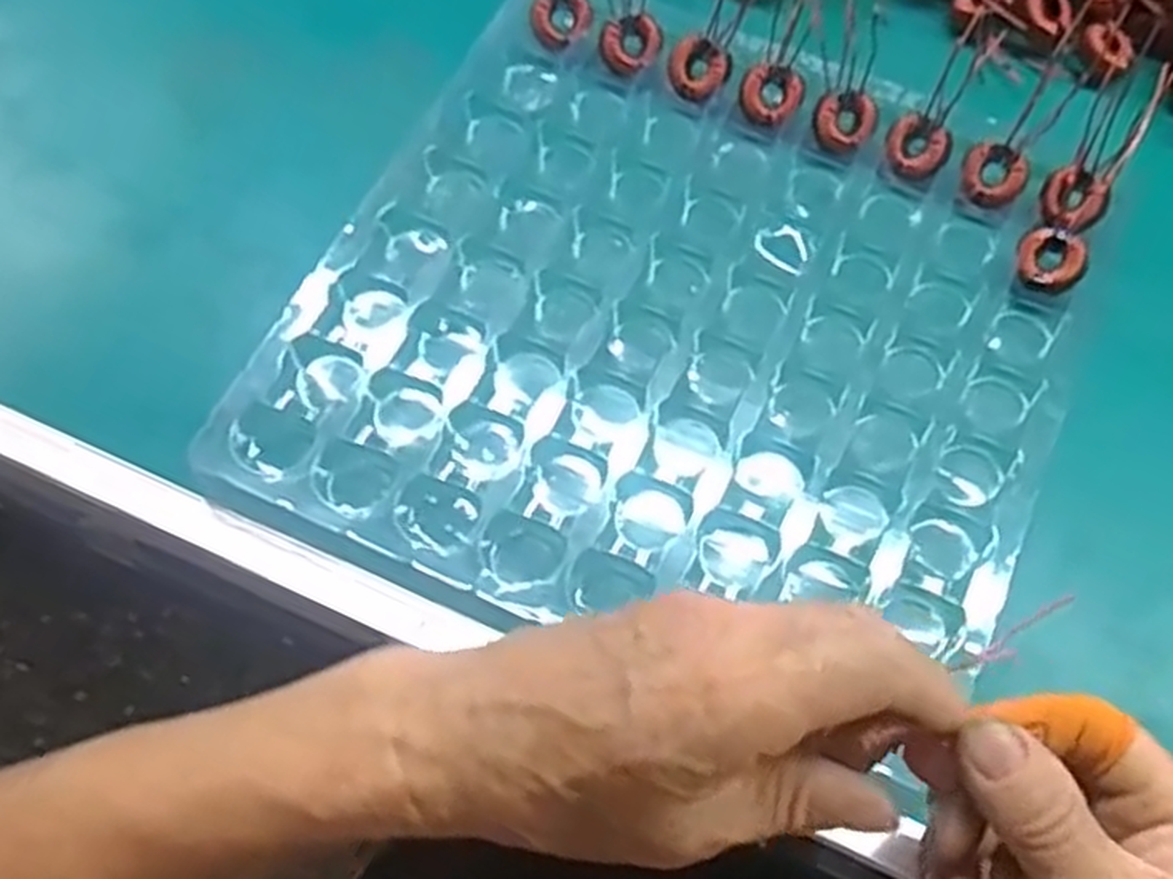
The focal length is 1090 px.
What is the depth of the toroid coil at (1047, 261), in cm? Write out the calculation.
Endpoints: (1015, 261), (1089, 261)
True size ≈ 3.0 cm
Apparent size = 1089 - 1015 = 74 px
Distance = focal length × true size / apparent size = 1090 × 3.0 / 74 = 44.2 cm
